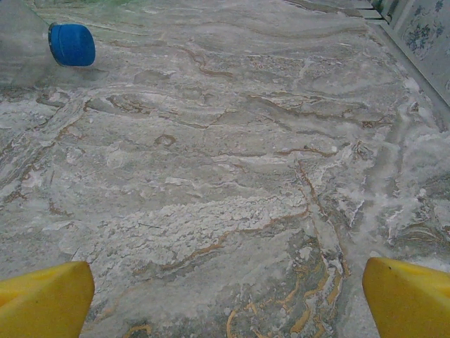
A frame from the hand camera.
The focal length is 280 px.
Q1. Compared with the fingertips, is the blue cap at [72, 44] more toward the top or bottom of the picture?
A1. top

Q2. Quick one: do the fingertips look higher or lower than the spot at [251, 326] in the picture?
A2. higher

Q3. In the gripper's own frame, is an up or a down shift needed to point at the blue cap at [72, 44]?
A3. up

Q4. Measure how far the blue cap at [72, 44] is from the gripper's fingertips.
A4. 20.7 cm

